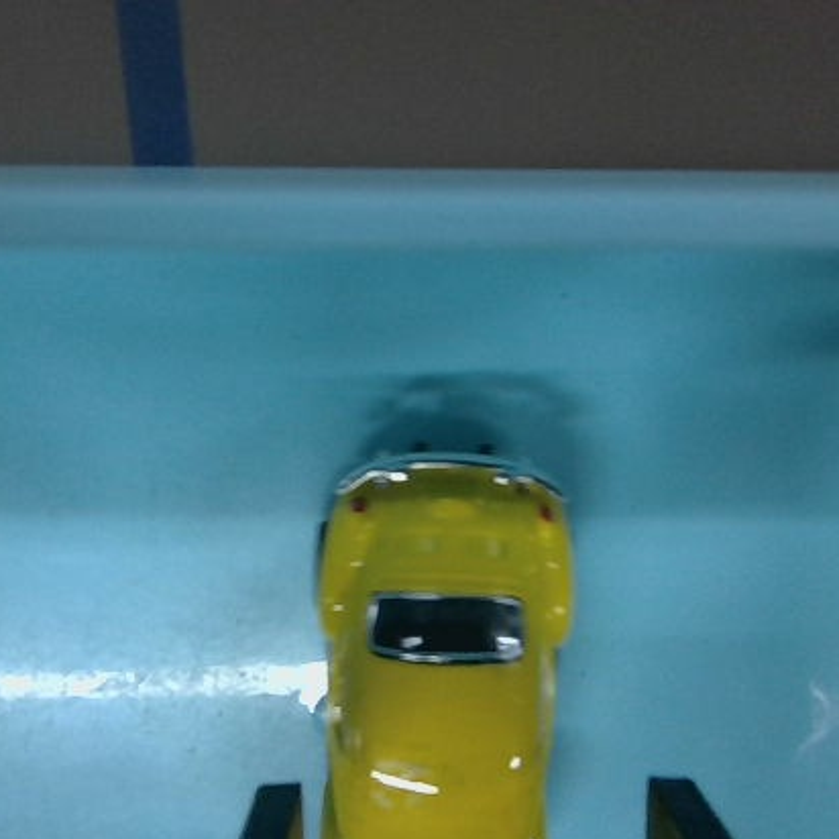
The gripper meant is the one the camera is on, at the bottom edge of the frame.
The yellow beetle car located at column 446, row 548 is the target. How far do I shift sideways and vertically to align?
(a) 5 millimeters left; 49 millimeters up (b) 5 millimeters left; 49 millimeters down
a
